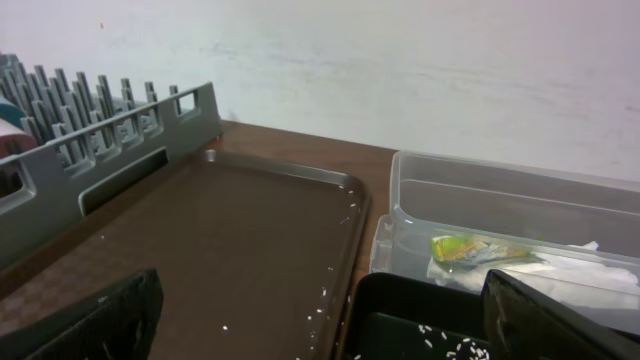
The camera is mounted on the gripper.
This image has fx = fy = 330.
1. Distance from the jaw tips to the brown serving tray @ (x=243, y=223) along the approach axis? A rough figure will do.
roughly 10 in
2. If I wanted my jaws lined up with the brown serving tray, how far would I slide sideways? A rough figure will do.
left: 4 in
